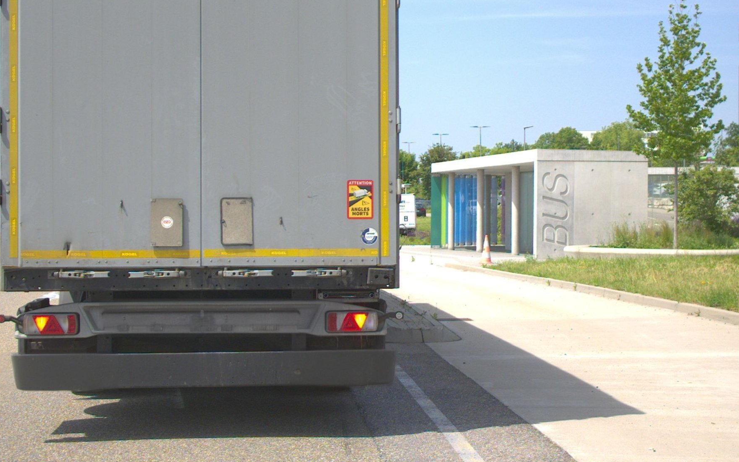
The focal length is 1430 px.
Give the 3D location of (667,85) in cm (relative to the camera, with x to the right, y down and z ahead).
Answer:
(713, -346, 3426)

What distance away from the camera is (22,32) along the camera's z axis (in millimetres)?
8873

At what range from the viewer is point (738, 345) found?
1596 cm

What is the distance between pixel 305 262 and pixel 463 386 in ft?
12.3

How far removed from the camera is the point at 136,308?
35.4 feet

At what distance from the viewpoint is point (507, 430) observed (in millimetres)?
9706

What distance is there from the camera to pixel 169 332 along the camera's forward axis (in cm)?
910

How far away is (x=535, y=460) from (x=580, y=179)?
3231cm

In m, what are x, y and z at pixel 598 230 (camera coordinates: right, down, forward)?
(6.46, -0.02, 40.47)

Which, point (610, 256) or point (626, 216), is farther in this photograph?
point (626, 216)

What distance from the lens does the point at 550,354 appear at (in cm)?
1503

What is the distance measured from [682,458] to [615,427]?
4.10ft

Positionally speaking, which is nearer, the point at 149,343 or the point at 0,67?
the point at 0,67

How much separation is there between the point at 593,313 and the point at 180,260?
12.9 meters

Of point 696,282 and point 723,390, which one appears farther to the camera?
point 696,282

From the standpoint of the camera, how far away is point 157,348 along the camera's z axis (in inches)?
388

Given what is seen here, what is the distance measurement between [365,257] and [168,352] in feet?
5.62

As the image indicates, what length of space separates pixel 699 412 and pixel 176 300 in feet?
14.8

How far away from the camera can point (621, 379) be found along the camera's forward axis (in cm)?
1285

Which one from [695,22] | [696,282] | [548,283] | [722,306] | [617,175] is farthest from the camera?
[617,175]

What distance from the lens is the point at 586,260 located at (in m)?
33.9

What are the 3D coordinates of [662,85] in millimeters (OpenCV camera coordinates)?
(6972, -3447, 34085)

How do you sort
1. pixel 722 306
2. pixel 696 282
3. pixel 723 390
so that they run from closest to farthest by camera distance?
pixel 723 390 < pixel 722 306 < pixel 696 282
